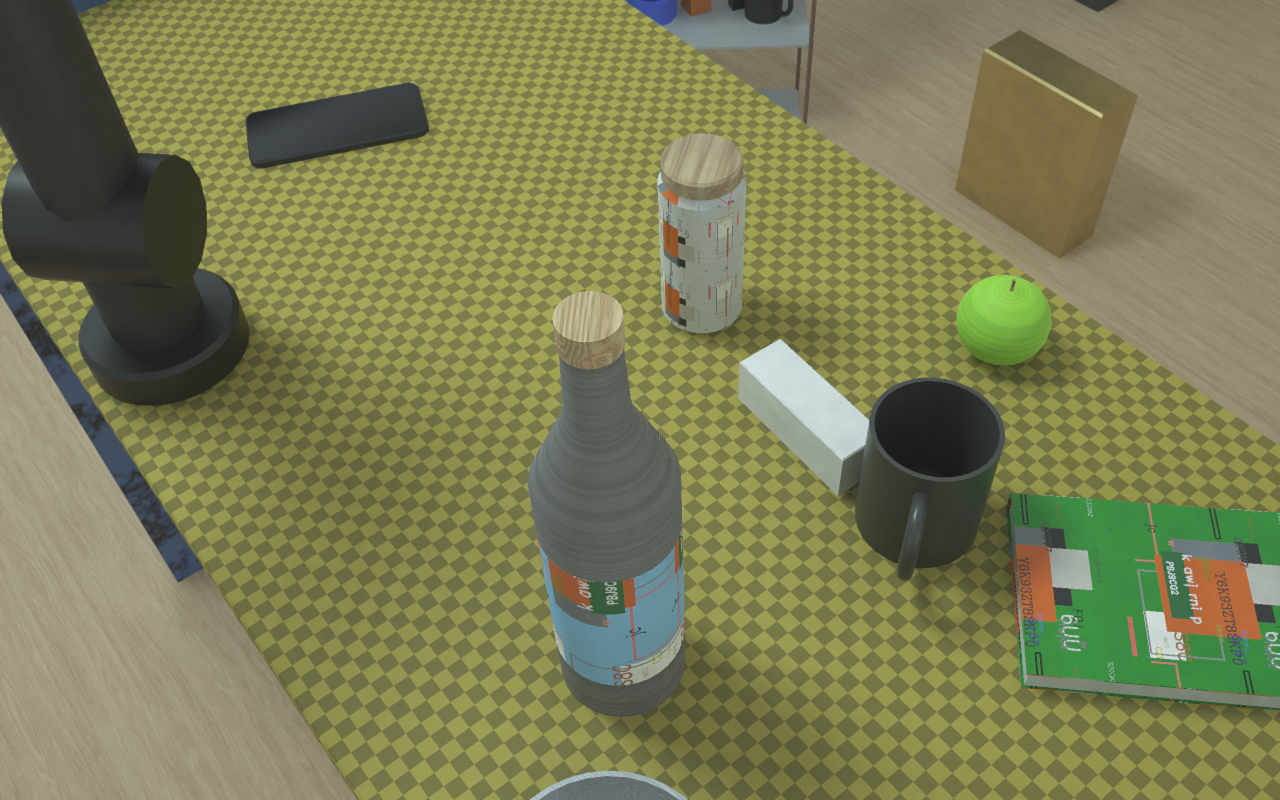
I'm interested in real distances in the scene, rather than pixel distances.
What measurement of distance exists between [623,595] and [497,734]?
0.158 meters

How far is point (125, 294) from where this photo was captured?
0.843 metres

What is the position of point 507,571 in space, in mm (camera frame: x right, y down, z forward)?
(-85, 111, 796)

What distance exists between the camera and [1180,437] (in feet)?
2.771

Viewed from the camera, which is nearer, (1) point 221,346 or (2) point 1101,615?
(2) point 1101,615

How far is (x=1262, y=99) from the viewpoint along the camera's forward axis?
2466 mm

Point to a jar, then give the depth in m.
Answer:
(701,232), 0.840 m

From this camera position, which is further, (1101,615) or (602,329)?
(1101,615)

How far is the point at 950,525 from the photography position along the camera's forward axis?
0.751m

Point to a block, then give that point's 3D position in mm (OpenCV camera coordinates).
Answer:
(805,414), at (110, 10, 818)

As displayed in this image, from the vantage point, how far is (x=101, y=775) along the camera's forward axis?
1643mm

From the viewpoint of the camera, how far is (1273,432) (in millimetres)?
1933

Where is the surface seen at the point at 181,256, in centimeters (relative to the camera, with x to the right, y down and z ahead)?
(-31.1, -9.7, 83.8)

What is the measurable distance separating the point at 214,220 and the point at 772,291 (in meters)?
0.468

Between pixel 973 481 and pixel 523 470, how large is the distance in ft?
0.994

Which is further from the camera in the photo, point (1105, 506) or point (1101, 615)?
point (1105, 506)

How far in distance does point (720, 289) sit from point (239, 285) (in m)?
0.386

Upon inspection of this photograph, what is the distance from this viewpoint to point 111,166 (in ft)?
2.548

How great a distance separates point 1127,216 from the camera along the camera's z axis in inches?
89.08
